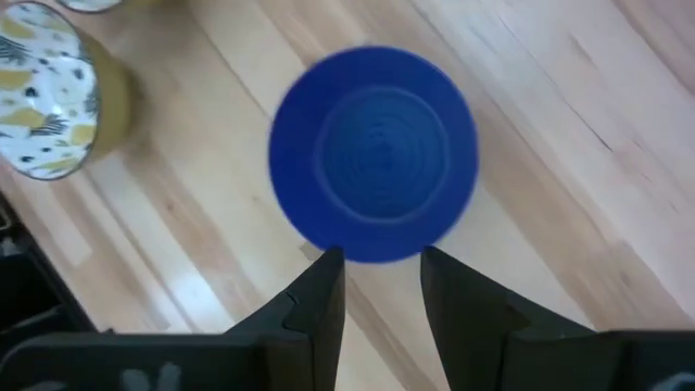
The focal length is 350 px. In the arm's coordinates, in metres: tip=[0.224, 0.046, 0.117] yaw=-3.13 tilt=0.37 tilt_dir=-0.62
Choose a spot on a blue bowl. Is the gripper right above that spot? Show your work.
Blue bowl: at (375, 144)
Where the gripper would land: (424, 199)
Error right in the image ≈ -0.034 m
Error up in the image ≈ 0.035 m
Image right, in the arm's axes = (cos(yaw), sin(yaw)) = (cos(-3.13), sin(-3.13)) = (-1.000, -0.012)
Image up, in the arm's axes = (-sin(yaw), cos(yaw)) = (0.012, -1.000)
Move = error right * image right + error up * image up = -0.034 * (-1.000, -0.012) + 0.035 * (0.012, -1.000) = (0.034, -0.035) m
Target = tip + move = (0.224, 0.046) + (0.034, -0.035) = (0.258, 0.011) m
Distance to move = sqrt(0.034^2 + (-0.035)^2) = 0.049 m
Lined up (within 0.02 m)? 0.049 >= 0.02, so no
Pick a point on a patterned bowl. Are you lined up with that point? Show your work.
Patterned bowl: at (63, 76)
Where the gripper would land: (424, 199)
Error right in the image ≈ -0.286 m
Error up in the image ≈ 0.091 m
Image right, in the arm's axes = (cos(yaw), sin(yaw)) = (cos(-3.13), sin(-3.13)) = (-1.000, -0.012)
Image up, in the arm's axes = (-sin(yaw), cos(yaw)) = (0.012, -1.000)
Move = error right * image right + error up * image up = -0.286 * (-1.000, -0.012) + 0.091 * (0.012, -1.000) = (0.287, -0.088) m
Target = tip + move = (0.224, 0.046) + (0.287, -0.088) = (0.511, -0.042) m
Distance to move = sqrt(0.287^2 + (-0.088)^2) = 0.300 m
Lined up (within 0.02 m)? 0.300 >= 0.02, so no
